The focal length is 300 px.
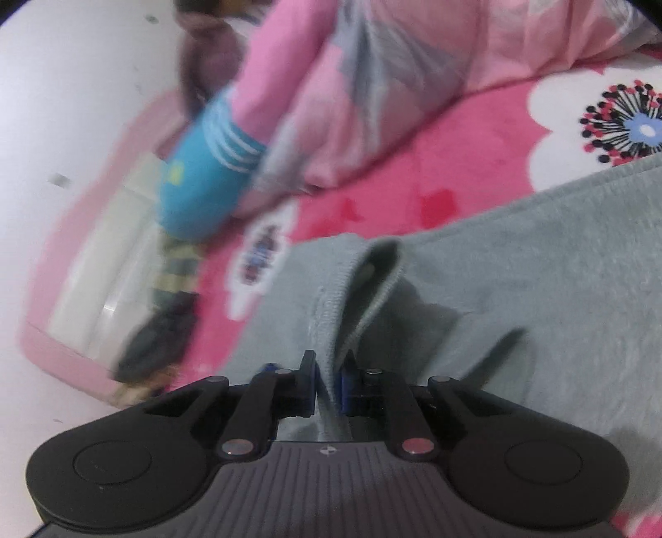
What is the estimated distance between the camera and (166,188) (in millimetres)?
632

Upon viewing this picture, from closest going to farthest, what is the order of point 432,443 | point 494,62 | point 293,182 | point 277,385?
point 432,443, point 277,385, point 494,62, point 293,182

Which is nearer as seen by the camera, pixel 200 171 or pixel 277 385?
pixel 277 385

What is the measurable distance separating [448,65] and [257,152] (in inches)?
13.36

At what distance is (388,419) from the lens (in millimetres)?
71

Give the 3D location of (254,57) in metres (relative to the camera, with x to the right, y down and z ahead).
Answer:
(-0.122, -0.375, 0.400)

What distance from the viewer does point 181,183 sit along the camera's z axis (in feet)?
1.930

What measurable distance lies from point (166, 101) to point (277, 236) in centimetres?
120.9

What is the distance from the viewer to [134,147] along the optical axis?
1042 mm

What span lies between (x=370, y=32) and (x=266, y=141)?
0.868 feet

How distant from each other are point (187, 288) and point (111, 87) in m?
1.177

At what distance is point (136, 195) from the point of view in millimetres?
1019

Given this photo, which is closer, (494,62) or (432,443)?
(432,443)

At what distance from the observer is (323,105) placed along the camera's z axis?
14.51 inches

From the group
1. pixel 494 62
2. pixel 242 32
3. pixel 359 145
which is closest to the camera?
pixel 494 62

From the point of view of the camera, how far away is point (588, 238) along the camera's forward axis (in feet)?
0.457

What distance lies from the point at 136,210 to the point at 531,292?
4.100 feet

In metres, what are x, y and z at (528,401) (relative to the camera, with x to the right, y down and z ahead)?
(0.109, 0.063, 0.134)

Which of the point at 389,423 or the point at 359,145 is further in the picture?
the point at 359,145

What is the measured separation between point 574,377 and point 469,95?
33.2 centimetres

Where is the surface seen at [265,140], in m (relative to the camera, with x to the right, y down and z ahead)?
(-0.105, -0.241, 0.470)

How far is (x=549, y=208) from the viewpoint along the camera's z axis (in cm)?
16.4

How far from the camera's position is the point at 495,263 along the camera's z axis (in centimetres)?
18.9
